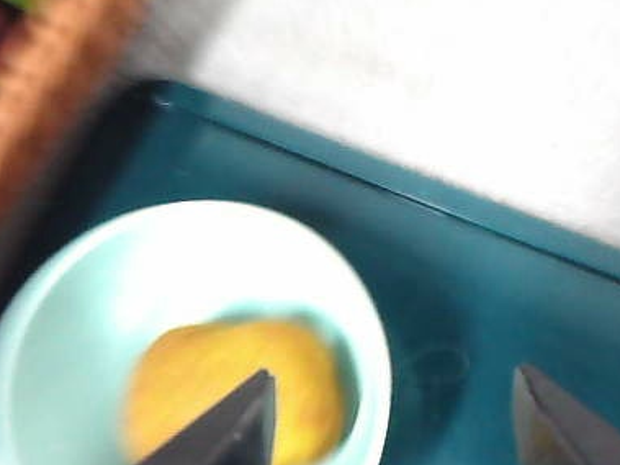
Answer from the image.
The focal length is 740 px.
Q1. sideways offset the bowl seen at (161, 267) vs gripper
Reply in plain English.
A1. Seen from the wrist camera, the bowl seen at (161, 267) is offset from the fingertips by 79 mm left.

Q2. How far should the end effector advance along its axis to be level with the bowl seen at (161, 267)? Reply in plain English.
A2. In the pointing direction, the distance still to close between the jaws and the bowl seen at (161, 267) is 124 mm.

Q3. Where's the dark tray seen at (481, 287) relative to the claw, left or right? Reply in plain English.
A3. Compared with the jaws, the dark tray seen at (481, 287) is off to the right.

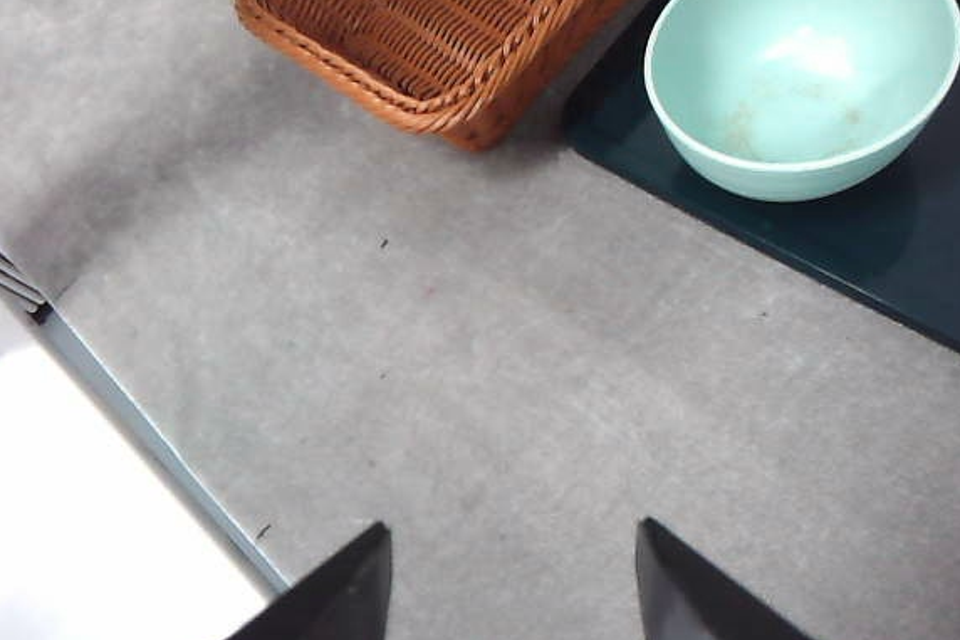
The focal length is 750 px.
Q4. sideways offset the large mint-teal glazed bowl seen at (796, 76) vs gripper
Reply in plain English.
A4. Seen from the wrist camera, the large mint-teal glazed bowl seen at (796, 76) is offset from the fingertips by 135 mm right.

Q5. How far should the end effector advance along its axis to be level with the tray seen at (927, 241)? Reply in plain English.
A5. In the pointing direction, the distance still to close between the jaws and the tray seen at (927, 241) is 211 mm.

Q6. Where's the tray seen at (927, 241) relative to the claw, left or right? Reply in plain English.
A6. Compared with the jaws, the tray seen at (927, 241) is off to the right.

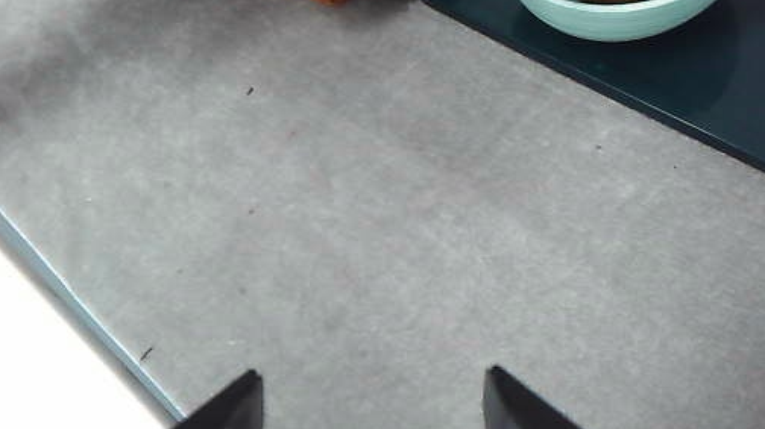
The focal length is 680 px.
Q7. sideways offset the dark tray seen at (747, 78) vs gripper
Reply in plain English.
A7. Seen from the wrist camera, the dark tray seen at (747, 78) is offset from the fingertips by 170 mm right.

Q8. How far should the end effector advance along its axis to be level with the dark tray seen at (747, 78)? Reply in plain English.
A8. In the pointing direction, the distance still to close between the jaws and the dark tray seen at (747, 78) is 211 mm.

